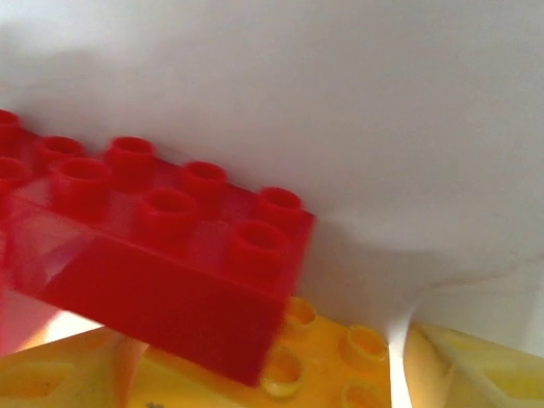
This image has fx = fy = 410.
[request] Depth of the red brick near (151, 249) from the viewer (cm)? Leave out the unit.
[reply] 6.2
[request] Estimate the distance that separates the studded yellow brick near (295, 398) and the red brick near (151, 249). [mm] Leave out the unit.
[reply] 39
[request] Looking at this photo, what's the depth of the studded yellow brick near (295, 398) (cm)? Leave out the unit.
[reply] 7.6
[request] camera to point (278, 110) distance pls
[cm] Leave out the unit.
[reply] 8.0
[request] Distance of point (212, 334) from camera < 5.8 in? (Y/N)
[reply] Y
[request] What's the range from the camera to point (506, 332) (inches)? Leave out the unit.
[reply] 3.4
